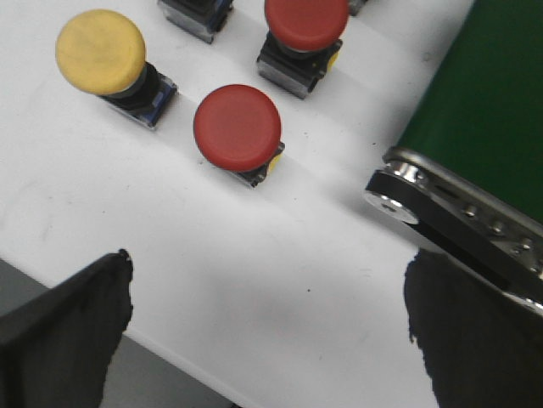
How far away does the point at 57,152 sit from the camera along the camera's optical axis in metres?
0.248

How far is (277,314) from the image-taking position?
24.3cm

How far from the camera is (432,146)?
18.5cm

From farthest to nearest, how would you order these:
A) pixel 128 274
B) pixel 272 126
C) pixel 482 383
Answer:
pixel 272 126, pixel 128 274, pixel 482 383

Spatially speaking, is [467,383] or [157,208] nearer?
[467,383]

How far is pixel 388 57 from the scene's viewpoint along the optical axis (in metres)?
0.262

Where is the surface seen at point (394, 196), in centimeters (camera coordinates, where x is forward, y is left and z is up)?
(18.0, -5.3, -0.5)

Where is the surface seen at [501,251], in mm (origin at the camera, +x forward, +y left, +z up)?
(193, -105, -30)

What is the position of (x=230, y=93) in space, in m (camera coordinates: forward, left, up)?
(0.179, 0.018, 0.040)

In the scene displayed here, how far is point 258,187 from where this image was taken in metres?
0.250

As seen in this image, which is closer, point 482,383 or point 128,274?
point 482,383

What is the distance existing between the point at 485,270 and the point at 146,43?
23.3 centimetres

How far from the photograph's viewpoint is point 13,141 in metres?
0.247

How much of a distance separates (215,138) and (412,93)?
0.471 ft

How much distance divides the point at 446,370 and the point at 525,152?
0.441 feet

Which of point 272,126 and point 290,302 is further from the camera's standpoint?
point 290,302

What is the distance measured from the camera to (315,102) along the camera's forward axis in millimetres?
257

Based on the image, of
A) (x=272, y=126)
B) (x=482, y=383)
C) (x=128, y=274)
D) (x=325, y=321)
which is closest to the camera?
(x=482, y=383)

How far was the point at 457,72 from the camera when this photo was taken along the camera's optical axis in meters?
0.191

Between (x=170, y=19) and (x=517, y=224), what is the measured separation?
0.219 metres

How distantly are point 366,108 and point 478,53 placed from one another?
0.076 metres

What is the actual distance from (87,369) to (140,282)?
0.163 meters

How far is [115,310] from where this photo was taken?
0.321 ft
